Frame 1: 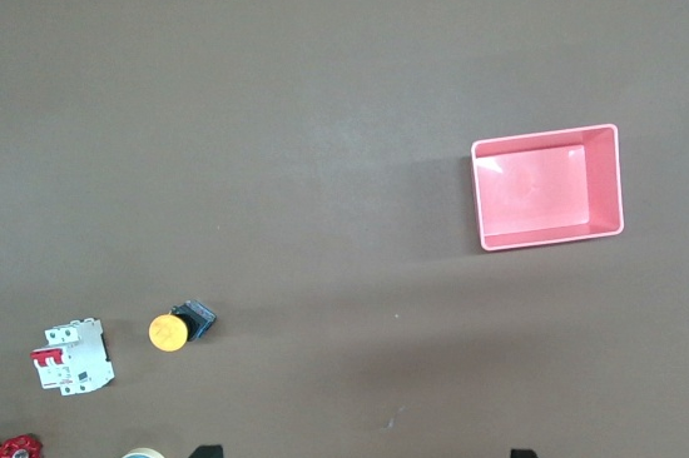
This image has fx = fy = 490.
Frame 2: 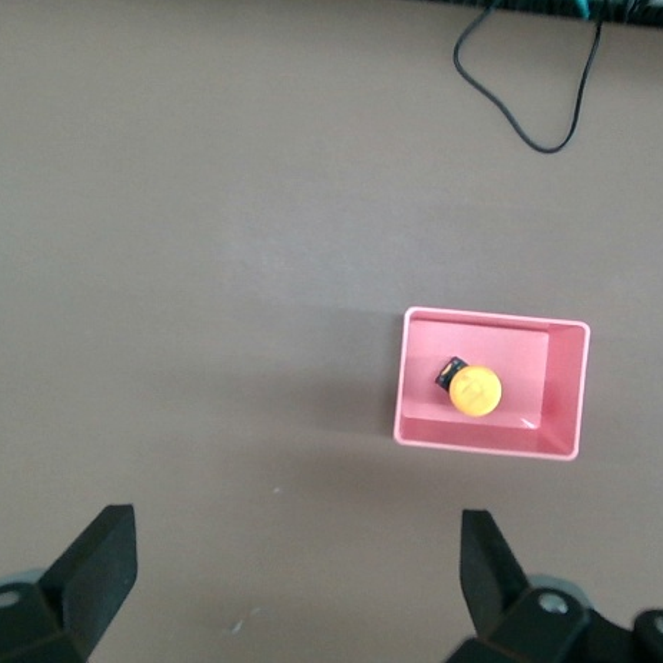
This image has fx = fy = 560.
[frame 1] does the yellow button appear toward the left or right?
left

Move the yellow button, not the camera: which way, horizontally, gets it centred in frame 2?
left

